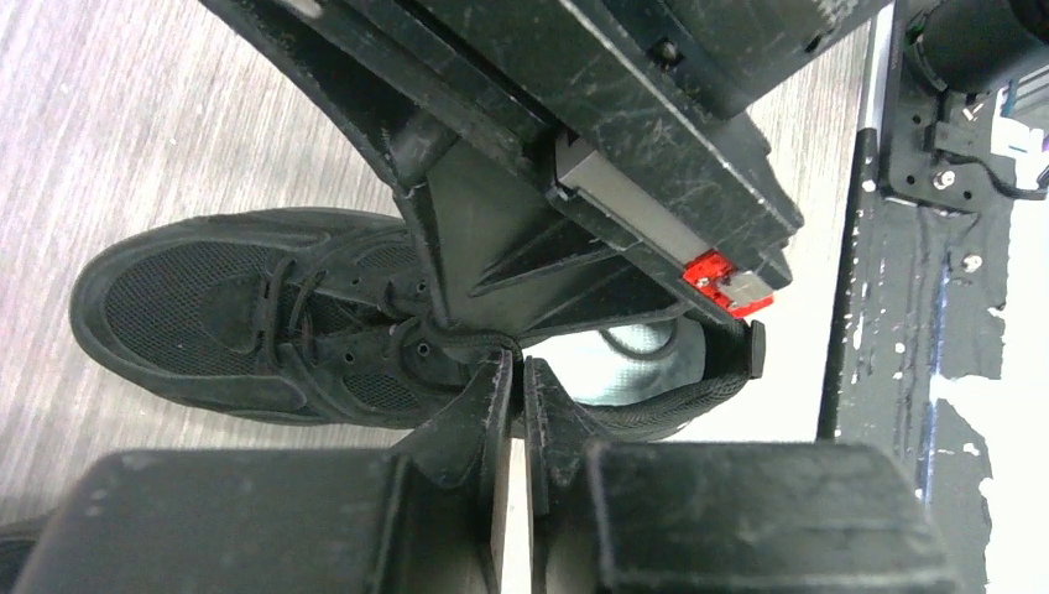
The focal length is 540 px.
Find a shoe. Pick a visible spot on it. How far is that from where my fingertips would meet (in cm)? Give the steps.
Where the fingertips would meet: pixel (512, 364), depth ≈ 14.9 cm
Shoe: pixel (252, 309), depth ≈ 20.4 cm
Ahead = object depth − fingertip depth = 20.4 − 14.9 = 5.5 cm
Right of the fingertips ≈ -10.1 cm
Down from the fingertips ≈ -1.4 cm
Straight-line distance = √(ahead² + right² + down²) = √(5.5² + (-10.1)² + (-1.4)²) = 11.6 cm
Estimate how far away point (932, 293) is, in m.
0.327
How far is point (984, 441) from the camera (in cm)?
31.7
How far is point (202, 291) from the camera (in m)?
0.204
